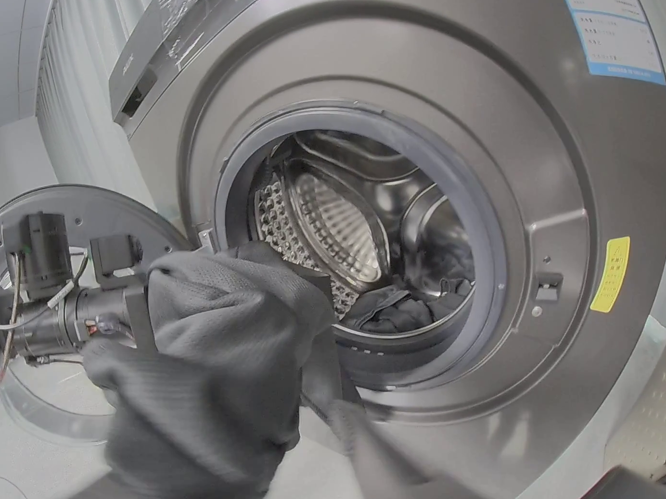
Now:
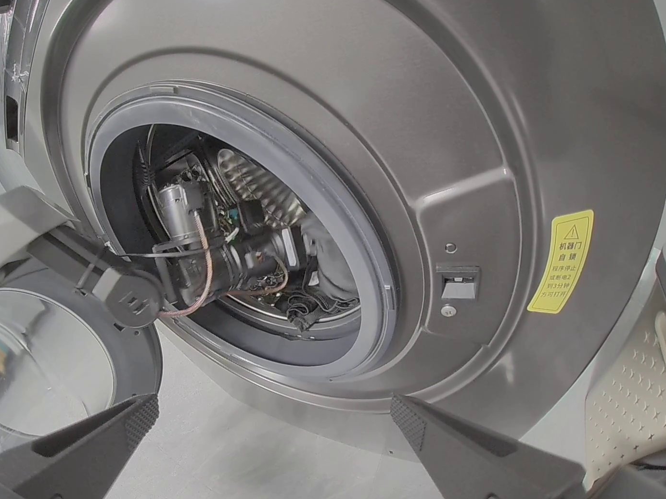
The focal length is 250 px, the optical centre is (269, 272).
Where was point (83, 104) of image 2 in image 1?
[250, 98]
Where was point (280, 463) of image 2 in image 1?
[306, 486]
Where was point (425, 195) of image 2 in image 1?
[536, 222]
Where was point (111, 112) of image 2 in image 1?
[297, 110]
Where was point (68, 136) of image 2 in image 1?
[206, 123]
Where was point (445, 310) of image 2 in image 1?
[534, 310]
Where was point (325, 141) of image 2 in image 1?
[482, 175]
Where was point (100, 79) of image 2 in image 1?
[287, 80]
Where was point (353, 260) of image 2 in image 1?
[480, 263]
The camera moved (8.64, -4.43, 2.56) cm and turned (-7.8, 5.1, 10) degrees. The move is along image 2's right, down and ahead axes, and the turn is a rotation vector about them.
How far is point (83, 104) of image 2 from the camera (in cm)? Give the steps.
In image 1: (250, 98)
Lens distortion: too large to triangulate
Depth: about 14.7 cm
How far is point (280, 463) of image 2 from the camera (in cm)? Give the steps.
In image 1: (306, 486)
Lens distortion: too large to triangulate
Depth: about 46.6 cm
